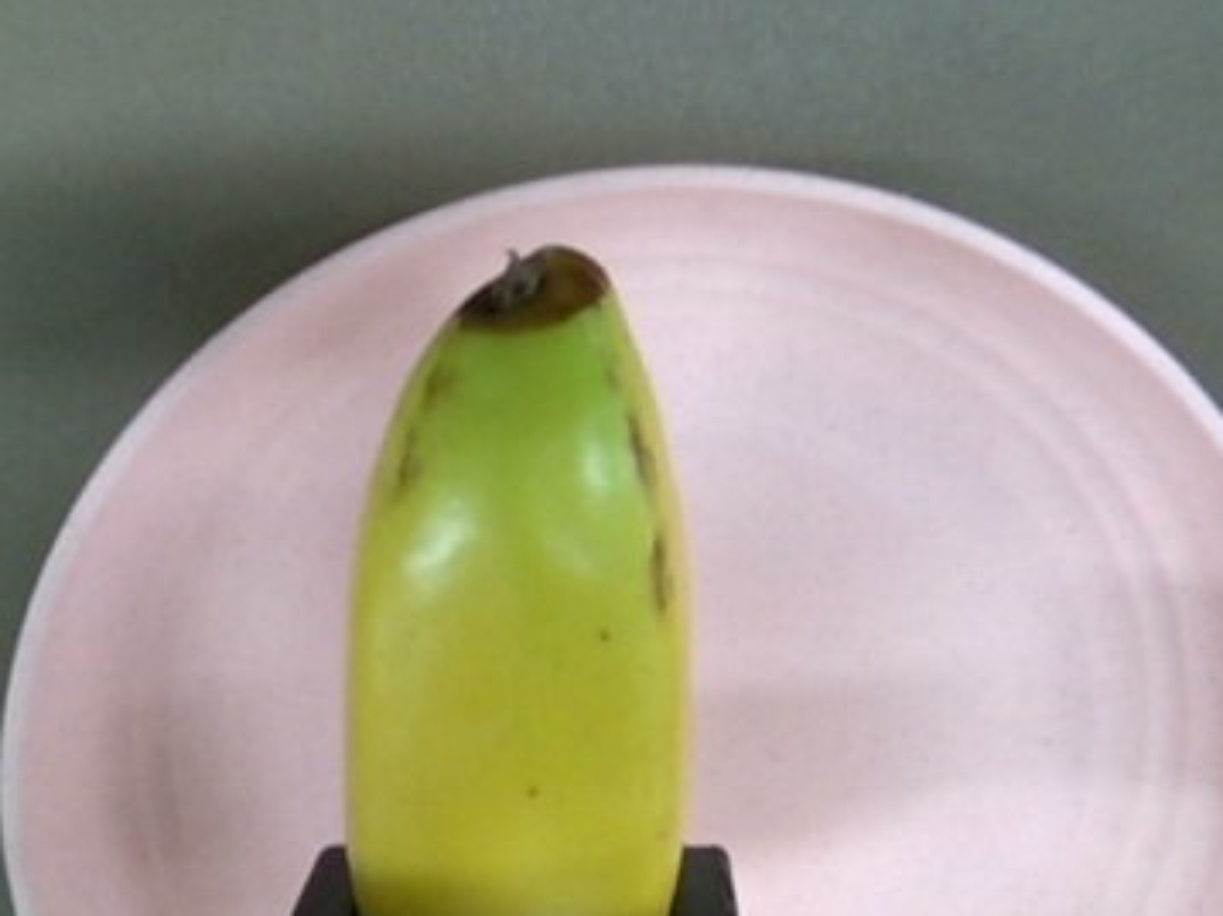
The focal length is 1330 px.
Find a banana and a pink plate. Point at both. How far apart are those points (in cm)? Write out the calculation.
Banana: pixel (517, 637), depth ~ 12.4 cm
Pink plate: pixel (978, 603), depth ~ 20.8 cm
Gap across the image ~ 6.7 cm
Depth gap = 20.8 - 12.4 = 8.4 cm
Total distance = sqrt(gap across the image**2 + depth gap**2) = sqrt(6.7**2 + 8.4**2) = 10.7 cm
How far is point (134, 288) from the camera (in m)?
0.198
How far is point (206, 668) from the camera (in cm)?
20.4
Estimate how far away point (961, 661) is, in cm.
21.0
